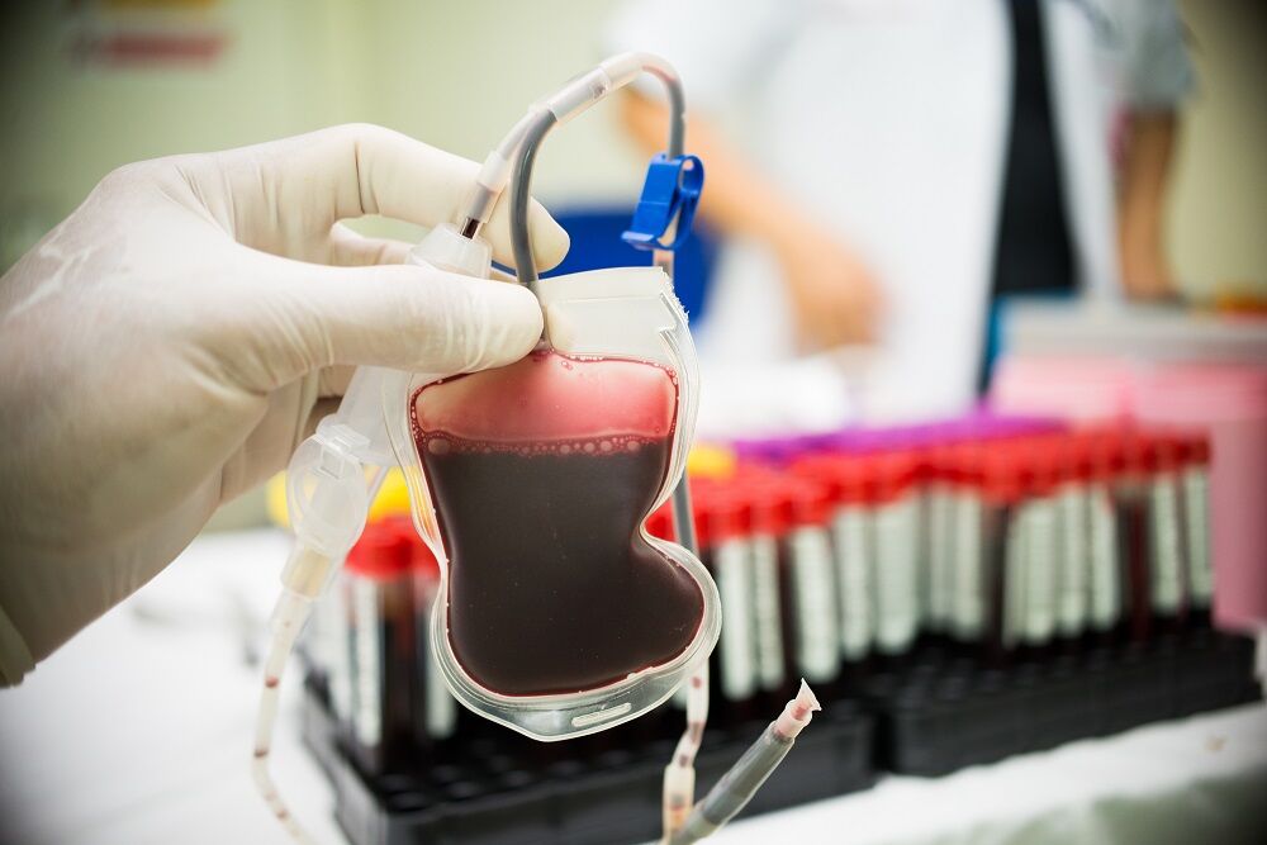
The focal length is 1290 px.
1. Estimate depth: the blood sample tube at (380, 646). Use inches. Number only.
17.5
2. What's the length of the vector from point (437, 295) to the blood bag at (563, 511) in inches? Number only.
2.5
3. Estimate depth: the blood bag at (563, 511). Use inches. Number only.
13.0
4. How much distance separates the camera from point (461, 335) in inches? Number only.
13.0
5. What's the depth of the blue clip in this frame in inches? Number only.
13.4
